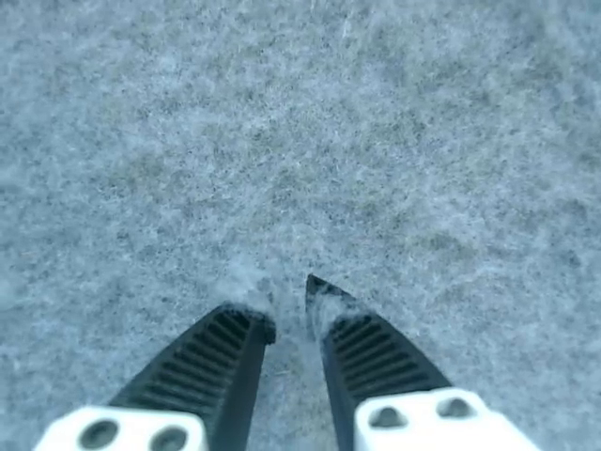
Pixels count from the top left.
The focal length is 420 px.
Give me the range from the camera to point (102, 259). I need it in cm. Somewhere near 14 cm.
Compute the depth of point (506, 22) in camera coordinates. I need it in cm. I'd estimate 14 cm.
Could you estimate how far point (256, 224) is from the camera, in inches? Its depth is about 5 in.
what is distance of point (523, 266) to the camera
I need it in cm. I'd say 13 cm.
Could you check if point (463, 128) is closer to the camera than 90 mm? nope
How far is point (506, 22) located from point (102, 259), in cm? approx 15 cm
